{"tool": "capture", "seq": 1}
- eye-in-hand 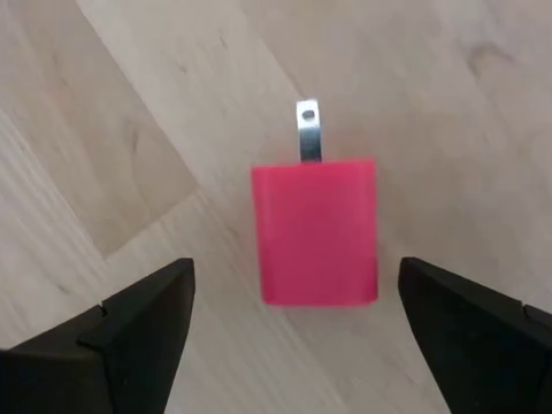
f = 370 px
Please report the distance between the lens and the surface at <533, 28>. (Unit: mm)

117mm

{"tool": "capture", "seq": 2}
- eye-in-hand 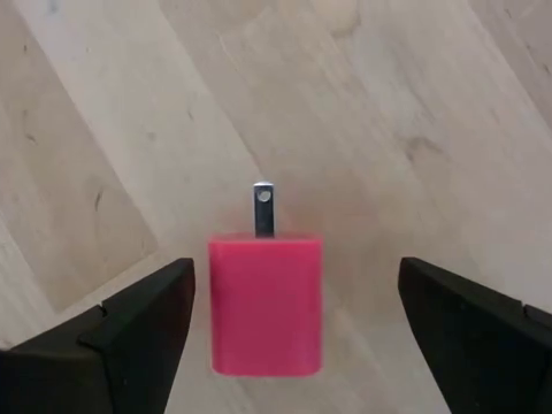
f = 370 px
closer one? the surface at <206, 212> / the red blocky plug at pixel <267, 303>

the red blocky plug at pixel <267, 303>

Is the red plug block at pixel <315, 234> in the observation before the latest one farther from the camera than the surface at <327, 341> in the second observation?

no

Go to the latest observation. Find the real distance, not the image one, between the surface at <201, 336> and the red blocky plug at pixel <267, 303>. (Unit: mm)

50mm

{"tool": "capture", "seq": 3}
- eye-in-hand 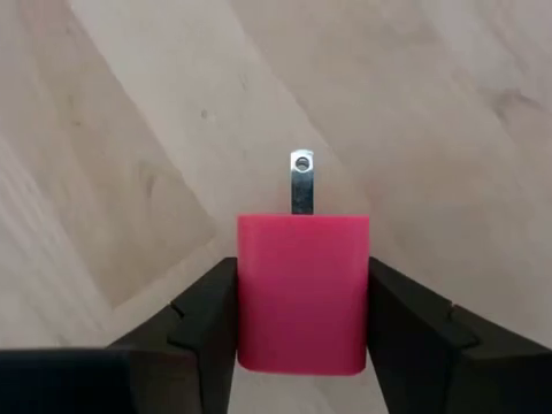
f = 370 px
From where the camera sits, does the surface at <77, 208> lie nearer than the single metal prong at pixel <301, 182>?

no

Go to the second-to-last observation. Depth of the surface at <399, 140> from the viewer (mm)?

137mm

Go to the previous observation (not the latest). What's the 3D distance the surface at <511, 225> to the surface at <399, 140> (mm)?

50mm

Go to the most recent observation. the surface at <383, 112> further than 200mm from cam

no

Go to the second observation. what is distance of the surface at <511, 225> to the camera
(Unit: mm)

135mm

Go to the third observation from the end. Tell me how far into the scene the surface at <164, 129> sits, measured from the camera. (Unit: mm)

135mm

